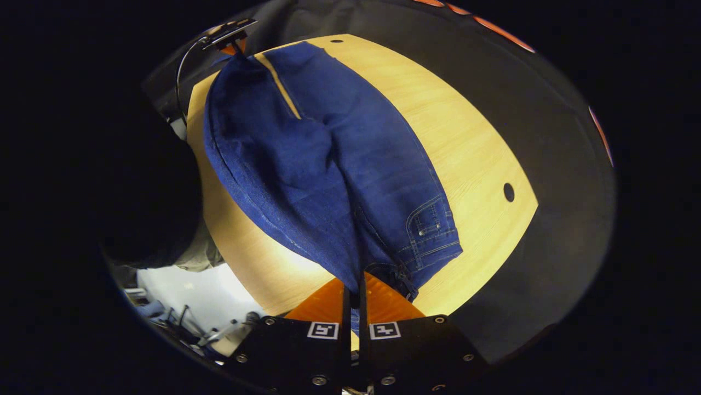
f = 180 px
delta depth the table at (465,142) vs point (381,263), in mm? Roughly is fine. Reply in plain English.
The depth of the table at (465,142) exceeds that of point (381,263) by 96 mm.
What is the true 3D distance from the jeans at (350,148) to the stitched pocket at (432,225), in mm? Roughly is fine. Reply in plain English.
The distance of the jeans at (350,148) from the stitched pocket at (432,225) is about 178 mm.
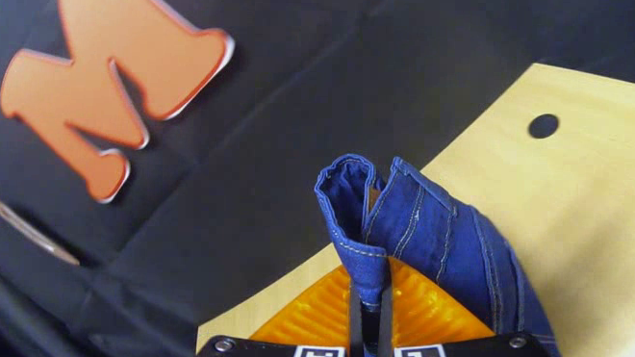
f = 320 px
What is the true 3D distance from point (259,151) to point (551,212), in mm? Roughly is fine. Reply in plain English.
The distance of point (259,151) from point (551,212) is about 369 mm.
